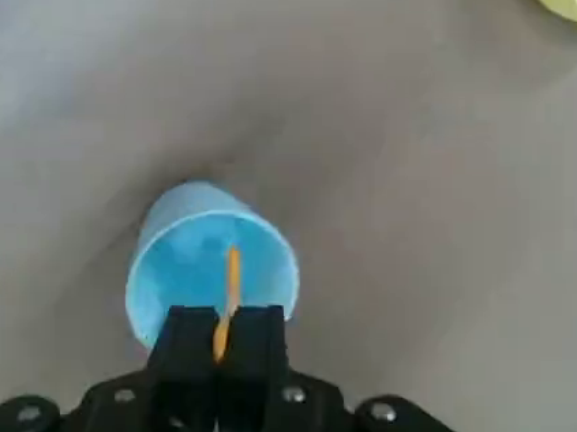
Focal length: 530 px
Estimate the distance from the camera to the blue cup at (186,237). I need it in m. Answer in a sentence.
The distance between the lens and the blue cup at (186,237) is 0.307 meters.

